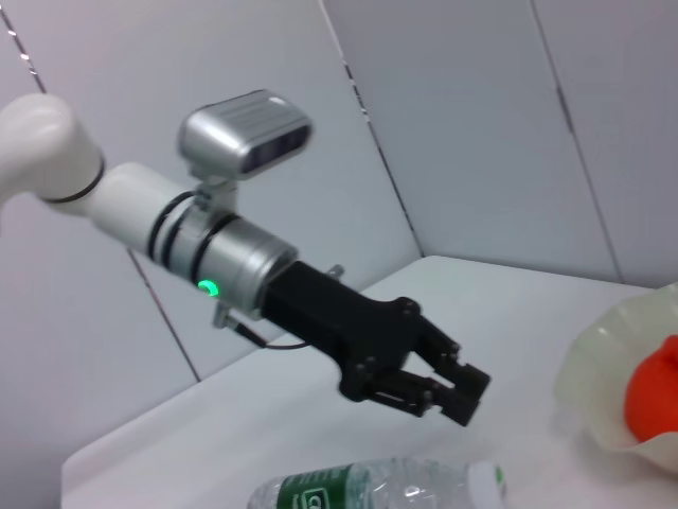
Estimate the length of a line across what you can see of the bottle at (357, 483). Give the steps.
Real span ~ 17.0 cm
Opposite edges: (266, 483), (504, 483)
Apparent span = 504 - 266 = 238 px
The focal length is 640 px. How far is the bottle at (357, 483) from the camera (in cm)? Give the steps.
Depth = focal length * real span / apparent span = 640 * 17.0 / 238 = 45.7 cm
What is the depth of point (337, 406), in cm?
67.0
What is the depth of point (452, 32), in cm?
72.7
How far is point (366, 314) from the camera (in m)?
0.409
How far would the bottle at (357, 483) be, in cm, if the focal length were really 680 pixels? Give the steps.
Depth = focal length * real span / apparent span = 680 * 17.0 / 238 = 48.6 cm
